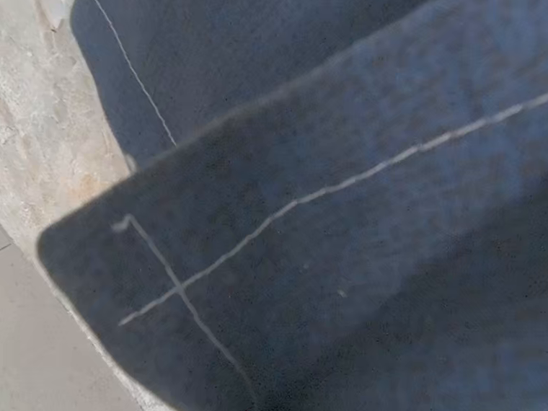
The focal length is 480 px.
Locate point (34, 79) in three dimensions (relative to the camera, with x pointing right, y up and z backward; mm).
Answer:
(-108, 54, -211)

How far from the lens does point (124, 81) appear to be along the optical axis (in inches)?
6.89

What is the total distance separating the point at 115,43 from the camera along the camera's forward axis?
17.2 centimetres

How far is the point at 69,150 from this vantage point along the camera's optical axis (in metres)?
0.217

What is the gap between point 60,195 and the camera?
237mm

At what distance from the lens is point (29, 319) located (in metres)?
0.352

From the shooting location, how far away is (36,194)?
0.248 meters

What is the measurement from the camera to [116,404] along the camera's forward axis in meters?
0.356

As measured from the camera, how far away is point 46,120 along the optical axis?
218 millimetres

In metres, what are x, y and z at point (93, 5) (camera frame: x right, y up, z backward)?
(-0.067, 0.069, -0.171)

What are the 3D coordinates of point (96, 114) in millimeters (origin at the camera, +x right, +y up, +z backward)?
(-75, 36, -198)

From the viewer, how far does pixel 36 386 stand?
1.105ft
